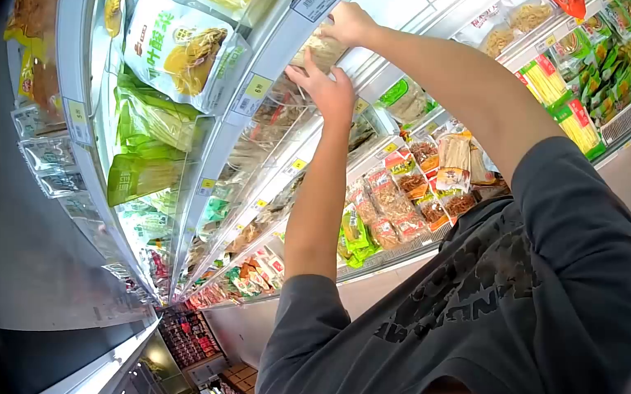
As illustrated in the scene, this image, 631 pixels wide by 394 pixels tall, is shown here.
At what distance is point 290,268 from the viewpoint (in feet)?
1.184

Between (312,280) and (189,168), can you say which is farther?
(189,168)

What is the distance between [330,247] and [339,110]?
0.231 metres

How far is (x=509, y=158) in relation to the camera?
6.51 inches

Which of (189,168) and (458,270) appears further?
(189,168)

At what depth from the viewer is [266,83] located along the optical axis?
1.033ft

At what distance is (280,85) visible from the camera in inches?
18.60

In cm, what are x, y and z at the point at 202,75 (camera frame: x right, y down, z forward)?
(-15.8, -15.9, 28.6)

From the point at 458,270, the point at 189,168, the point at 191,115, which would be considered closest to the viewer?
the point at 458,270

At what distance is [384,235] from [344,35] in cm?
92.4

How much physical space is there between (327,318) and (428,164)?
30.53 inches

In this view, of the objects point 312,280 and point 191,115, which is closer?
point 312,280

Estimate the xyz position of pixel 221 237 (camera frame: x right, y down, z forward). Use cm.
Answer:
(-47.7, 20.7, 120.0)

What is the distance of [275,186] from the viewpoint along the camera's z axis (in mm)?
780

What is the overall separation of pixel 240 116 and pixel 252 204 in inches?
21.36

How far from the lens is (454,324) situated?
0.573 feet

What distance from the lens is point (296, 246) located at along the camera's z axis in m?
0.368

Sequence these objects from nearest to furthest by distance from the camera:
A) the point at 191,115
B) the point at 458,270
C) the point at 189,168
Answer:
the point at 458,270
the point at 191,115
the point at 189,168

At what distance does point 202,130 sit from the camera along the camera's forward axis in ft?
1.305

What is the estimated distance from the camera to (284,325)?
0.921 feet

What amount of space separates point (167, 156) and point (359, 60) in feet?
1.383

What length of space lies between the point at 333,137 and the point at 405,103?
38.9cm

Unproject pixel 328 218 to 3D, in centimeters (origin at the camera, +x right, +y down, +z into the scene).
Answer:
(2.0, 3.3, 38.9)
